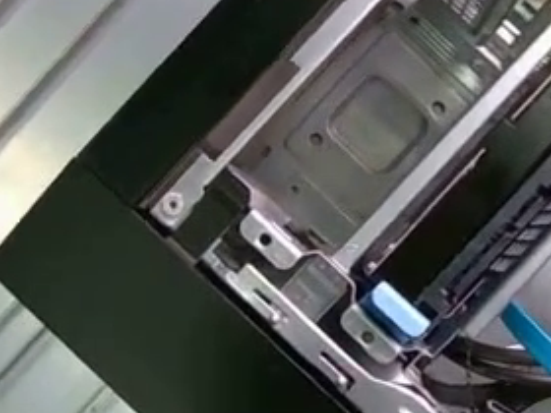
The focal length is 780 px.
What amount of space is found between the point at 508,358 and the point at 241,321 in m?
0.135

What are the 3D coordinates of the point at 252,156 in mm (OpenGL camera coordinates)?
(-10, 23, -361)

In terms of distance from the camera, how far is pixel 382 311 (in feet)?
0.634

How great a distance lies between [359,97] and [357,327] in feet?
0.595

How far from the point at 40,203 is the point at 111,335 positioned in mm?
36

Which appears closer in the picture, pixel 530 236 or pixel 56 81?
pixel 530 236

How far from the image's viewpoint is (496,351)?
0.926ft

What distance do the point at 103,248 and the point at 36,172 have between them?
7.95 inches

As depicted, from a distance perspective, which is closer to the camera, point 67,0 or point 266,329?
point 266,329

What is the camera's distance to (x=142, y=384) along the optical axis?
7.47 inches

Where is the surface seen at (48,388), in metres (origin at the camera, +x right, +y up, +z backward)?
(-0.107, -0.087, -0.375)

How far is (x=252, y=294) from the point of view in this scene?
0.630 ft

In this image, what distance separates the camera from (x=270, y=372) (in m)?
0.187

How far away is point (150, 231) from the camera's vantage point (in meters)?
0.190

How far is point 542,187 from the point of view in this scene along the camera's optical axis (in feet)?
0.659

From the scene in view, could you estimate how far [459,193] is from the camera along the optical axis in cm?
20.4

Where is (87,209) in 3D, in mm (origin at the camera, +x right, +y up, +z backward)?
(-45, -1, -192)

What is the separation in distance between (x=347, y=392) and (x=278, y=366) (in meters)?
0.018

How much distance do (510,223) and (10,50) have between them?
0.270 meters

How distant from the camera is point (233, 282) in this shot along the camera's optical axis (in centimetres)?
19.3

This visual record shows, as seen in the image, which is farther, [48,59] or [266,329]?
[48,59]
